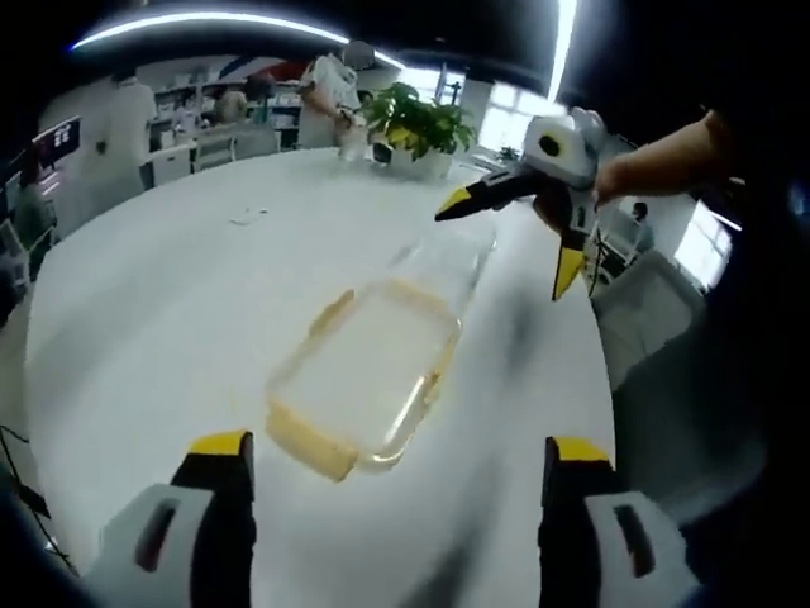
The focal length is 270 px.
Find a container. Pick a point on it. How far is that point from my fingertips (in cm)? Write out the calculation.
Where the fingertips would meet: at (396, 417), depth: about 12.4 cm
Container: at (349, 398), depth: about 18.9 cm
Ahead = object depth - fingertip depth = 18.9 - 12.4 = 6.5 cm
Right of the fingertips: about -3.5 cm
Down from the fingertips: about 1.2 cm
Distance = sqrt(ahead^2 + right^2 + down^2) = sqrt(6.5^2 + (-3.5)^2 + 1.2^2) = 7.5 cm
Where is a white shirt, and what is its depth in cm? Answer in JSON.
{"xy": [313, 129], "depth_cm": 128.3}
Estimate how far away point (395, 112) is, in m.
0.64
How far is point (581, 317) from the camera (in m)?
0.35
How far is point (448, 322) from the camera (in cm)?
27.5
